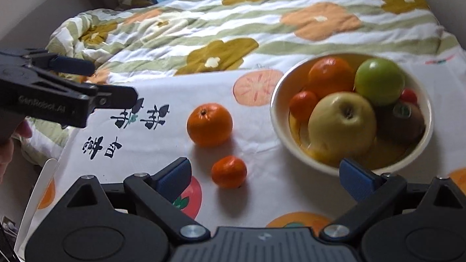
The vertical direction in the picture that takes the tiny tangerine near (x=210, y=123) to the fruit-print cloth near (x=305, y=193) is down.
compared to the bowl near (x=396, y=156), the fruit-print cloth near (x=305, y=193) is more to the left in this shot.
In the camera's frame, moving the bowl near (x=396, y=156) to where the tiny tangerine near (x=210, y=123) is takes 210 millimeters left, 35 millimeters up and 43 millimeters forward.
